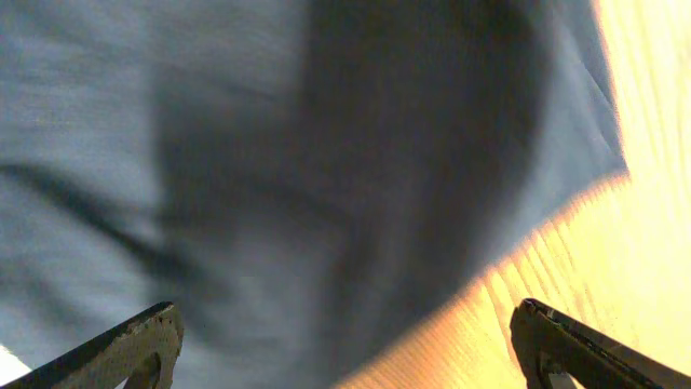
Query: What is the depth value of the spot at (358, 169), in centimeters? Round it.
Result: ~18 centimeters
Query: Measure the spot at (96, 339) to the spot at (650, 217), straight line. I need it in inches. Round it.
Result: ~15 inches
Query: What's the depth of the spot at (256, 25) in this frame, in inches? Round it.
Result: ~5 inches
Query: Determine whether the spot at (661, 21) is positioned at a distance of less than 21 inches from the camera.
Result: Yes
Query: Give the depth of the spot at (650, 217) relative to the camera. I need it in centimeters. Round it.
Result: ~29 centimeters
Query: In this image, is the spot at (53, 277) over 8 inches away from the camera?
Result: No
